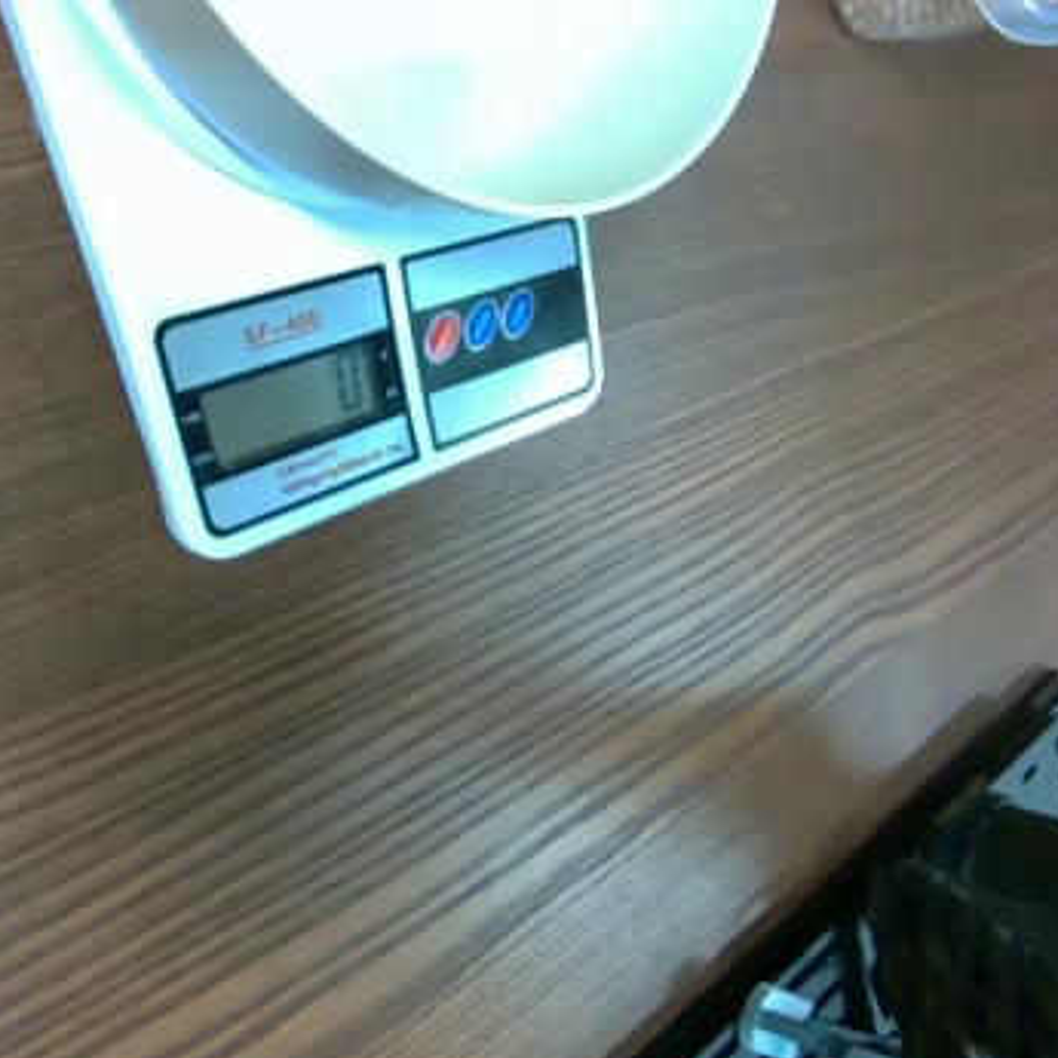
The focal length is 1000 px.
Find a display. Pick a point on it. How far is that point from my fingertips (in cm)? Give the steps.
Where the fingertips would meet: pixel (427, 907), depth ~ 9.5 cm
Display: pixel (308, 397), depth ~ 26.0 cm
Ahead = object depth - fingertip depth = 26.0 - 9.5 = 16.5 cm
Right of the fingertips ~ -3.3 cm
Down from the fingertips ~ -7.5 cm
Straight-line distance = sqrt(ahead**2 + right**2 + down**2) = sqrt(16.5**2 + (-3.3)**2 + (-7.5)**2) = 18.4 cm
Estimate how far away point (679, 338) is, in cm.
36.7
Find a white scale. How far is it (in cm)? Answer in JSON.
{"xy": [357, 341], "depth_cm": 26.6}
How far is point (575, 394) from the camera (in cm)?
31.8
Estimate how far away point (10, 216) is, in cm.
23.2
